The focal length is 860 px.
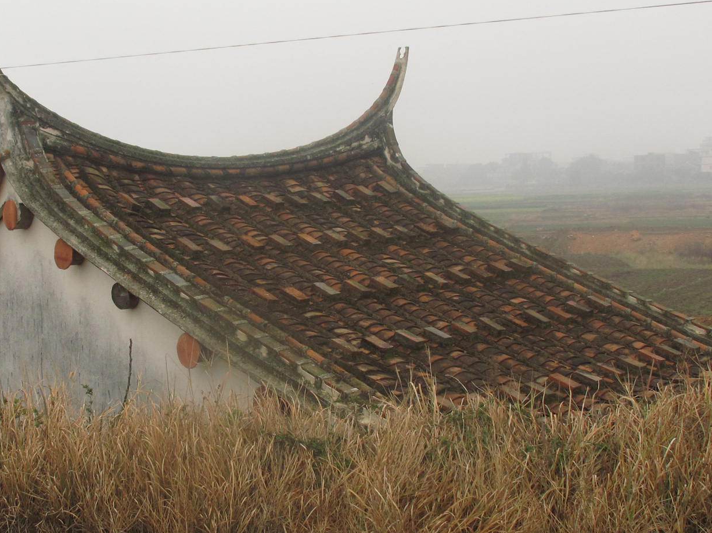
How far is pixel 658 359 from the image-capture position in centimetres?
715

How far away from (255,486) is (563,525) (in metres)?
1.38

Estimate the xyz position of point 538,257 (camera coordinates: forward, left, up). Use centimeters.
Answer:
(879, -177, 8)

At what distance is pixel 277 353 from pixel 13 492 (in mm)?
1875

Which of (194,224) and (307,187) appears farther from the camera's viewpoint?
(307,187)

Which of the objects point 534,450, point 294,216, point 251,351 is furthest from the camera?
point 294,216

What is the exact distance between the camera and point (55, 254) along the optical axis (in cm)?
648

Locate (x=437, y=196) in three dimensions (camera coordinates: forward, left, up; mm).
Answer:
(9422, -841, 733)

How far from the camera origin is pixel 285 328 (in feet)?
18.9

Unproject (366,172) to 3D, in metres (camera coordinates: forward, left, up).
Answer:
(9.48, -0.10, 1.00)

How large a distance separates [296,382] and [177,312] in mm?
1014

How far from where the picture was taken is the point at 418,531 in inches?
138

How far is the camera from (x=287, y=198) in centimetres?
822

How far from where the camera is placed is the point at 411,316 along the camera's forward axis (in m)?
6.66

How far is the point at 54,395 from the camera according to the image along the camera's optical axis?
15.1 ft

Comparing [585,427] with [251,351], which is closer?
[585,427]

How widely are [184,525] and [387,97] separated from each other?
7.35 meters

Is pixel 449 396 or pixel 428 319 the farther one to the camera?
pixel 428 319

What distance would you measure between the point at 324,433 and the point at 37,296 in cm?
338

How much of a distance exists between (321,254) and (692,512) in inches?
162

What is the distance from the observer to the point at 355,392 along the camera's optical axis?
498cm

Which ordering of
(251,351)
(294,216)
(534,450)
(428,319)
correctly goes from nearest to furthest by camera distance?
(534,450) < (251,351) < (428,319) < (294,216)

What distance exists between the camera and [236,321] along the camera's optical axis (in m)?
5.45
